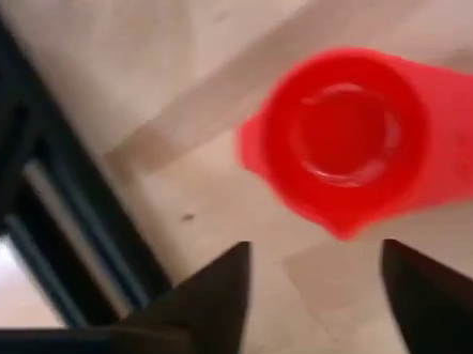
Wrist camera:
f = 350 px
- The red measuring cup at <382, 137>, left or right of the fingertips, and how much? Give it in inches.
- 1.2 in right
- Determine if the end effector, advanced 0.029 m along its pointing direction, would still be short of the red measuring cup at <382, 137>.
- Yes
